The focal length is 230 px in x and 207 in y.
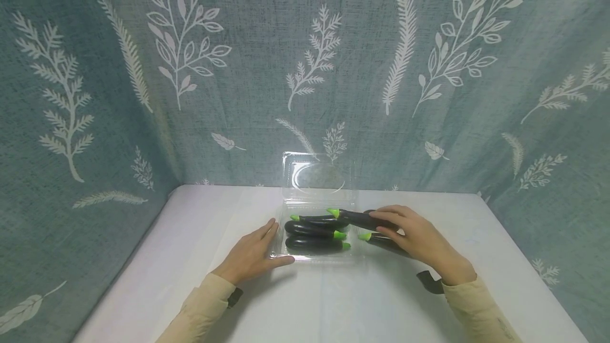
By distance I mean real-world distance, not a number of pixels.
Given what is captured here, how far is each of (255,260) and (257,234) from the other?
0.079m

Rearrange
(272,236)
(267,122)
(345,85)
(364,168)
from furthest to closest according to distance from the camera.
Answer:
(364,168)
(267,122)
(345,85)
(272,236)

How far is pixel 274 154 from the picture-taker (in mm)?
705

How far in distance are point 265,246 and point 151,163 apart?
392 millimetres

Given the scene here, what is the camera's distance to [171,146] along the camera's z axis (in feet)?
2.201

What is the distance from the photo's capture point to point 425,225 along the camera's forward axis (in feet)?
1.376

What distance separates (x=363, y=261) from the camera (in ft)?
1.855

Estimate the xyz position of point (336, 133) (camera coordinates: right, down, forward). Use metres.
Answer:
(0.069, -0.124, 0.671)

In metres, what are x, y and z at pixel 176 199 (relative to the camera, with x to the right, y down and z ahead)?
(-0.414, 0.096, 0.704)

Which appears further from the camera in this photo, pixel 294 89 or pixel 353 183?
pixel 353 183

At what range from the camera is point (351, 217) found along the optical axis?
1.643 feet

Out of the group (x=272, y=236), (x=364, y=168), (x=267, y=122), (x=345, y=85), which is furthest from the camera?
(x=364, y=168)

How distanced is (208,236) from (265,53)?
53.0 centimetres

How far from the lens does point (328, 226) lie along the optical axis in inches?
24.03

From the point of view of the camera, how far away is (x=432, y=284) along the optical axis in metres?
0.436

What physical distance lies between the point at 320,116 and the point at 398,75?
0.724ft

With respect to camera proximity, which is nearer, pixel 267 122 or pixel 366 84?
pixel 366 84

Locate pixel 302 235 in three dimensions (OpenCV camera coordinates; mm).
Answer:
(-27, 185, 603)

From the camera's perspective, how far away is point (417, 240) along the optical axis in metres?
0.409

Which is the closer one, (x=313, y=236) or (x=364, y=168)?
(x=313, y=236)

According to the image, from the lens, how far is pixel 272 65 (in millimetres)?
564

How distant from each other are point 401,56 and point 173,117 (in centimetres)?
60.5

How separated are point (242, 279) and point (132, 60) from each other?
564mm
